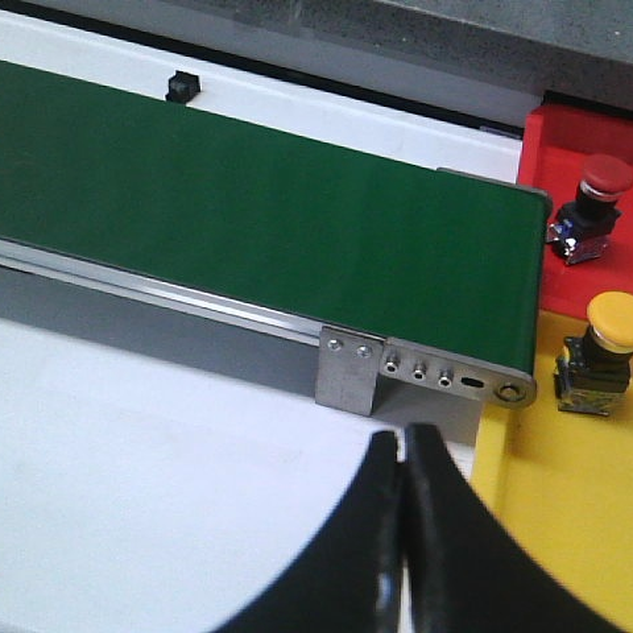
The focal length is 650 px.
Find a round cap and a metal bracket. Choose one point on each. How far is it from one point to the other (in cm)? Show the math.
Round cap: pixel (623, 319), depth ≈ 34.7 cm
Metal bracket: pixel (350, 355), depth ≈ 33.8 cm
Offset across the image ≈ 14.6 cm
Depth offset = 34.7 − 33.8 = 0.9 cm
Distance = √(offset across the image² + depth offset²) = √(14.6² + 0.9²) = 14.6 cm
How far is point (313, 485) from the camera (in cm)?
34.4
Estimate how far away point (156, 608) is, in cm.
29.5
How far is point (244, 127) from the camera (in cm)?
42.9
